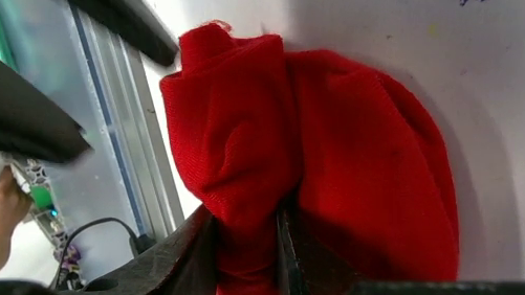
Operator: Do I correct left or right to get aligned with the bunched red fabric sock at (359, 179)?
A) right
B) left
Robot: A
